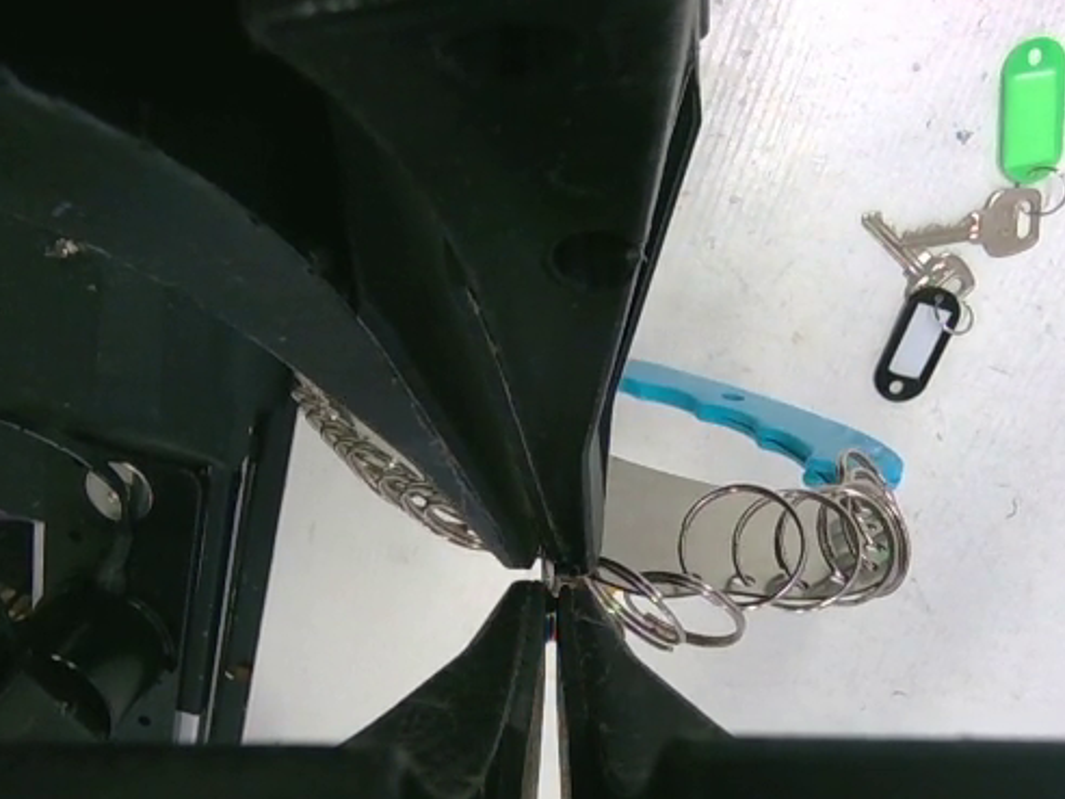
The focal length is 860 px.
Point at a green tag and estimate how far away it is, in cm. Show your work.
Pixel: (1035, 68)
Opposite edges: (1033, 40), (1033, 180)
Size in the image = 180 − 40 = 140 px
Actual size ≈ 4.8 cm
Depth = focal length × actual size ÷ size in the image = 860 × 4.8 ÷ 140 = 29.5 cm
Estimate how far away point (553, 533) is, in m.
0.134
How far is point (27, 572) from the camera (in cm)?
41.3
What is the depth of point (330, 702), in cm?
43.8
